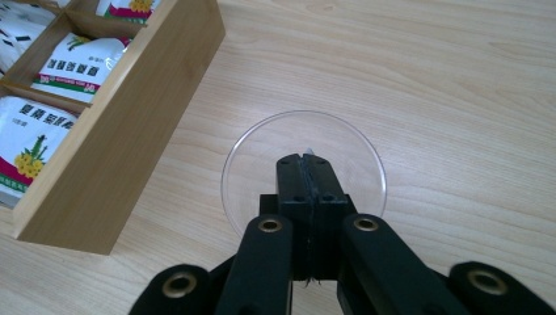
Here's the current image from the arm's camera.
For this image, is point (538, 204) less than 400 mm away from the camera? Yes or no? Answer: yes
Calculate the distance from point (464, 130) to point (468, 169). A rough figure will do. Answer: 35 mm
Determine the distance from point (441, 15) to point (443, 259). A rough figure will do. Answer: 236 mm
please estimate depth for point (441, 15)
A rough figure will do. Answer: 283 mm
